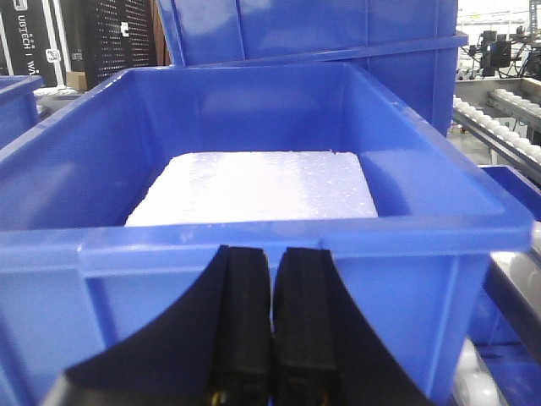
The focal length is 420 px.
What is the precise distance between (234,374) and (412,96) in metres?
0.655

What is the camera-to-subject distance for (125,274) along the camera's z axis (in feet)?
0.673

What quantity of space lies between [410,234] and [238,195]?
0.849 ft

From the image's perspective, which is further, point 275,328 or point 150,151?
point 150,151

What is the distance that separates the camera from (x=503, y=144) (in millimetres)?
795

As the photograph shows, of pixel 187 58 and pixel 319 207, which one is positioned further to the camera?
pixel 187 58

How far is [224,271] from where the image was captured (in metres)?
0.103

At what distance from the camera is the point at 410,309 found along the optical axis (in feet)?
0.792

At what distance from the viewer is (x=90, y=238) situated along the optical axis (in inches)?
8.21

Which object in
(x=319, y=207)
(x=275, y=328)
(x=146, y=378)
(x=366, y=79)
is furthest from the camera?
(x=366, y=79)

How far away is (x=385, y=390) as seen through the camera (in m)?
0.067

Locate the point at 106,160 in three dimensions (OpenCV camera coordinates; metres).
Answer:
(-0.182, -0.027, 0.489)

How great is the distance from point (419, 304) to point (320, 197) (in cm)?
19.9

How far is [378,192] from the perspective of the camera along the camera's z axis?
454 millimetres

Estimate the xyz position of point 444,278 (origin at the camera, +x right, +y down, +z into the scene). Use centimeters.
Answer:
(10.0, 5.3, 23.1)

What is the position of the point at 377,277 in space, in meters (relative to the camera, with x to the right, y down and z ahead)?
(0.063, 0.052, 0.228)

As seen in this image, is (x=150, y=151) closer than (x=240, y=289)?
No

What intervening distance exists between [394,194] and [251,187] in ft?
0.496

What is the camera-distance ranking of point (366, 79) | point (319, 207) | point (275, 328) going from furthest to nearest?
point (366, 79)
point (319, 207)
point (275, 328)

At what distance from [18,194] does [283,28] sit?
1.485 ft

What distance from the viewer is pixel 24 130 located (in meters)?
0.571

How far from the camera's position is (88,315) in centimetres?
23.2

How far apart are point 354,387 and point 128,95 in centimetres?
57.2
